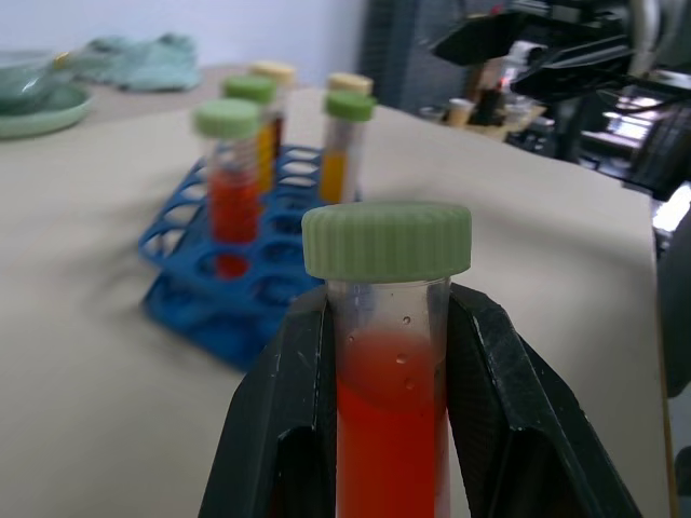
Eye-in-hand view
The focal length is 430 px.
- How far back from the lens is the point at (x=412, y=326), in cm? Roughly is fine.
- 8 centimetres
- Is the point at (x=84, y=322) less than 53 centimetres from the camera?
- yes
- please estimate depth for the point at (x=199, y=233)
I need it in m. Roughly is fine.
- 0.25 metres
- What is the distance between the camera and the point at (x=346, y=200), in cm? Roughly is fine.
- 31 centimetres
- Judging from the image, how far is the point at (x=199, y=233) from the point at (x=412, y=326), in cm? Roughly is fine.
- 20 centimetres
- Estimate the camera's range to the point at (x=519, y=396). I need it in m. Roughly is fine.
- 0.06 metres
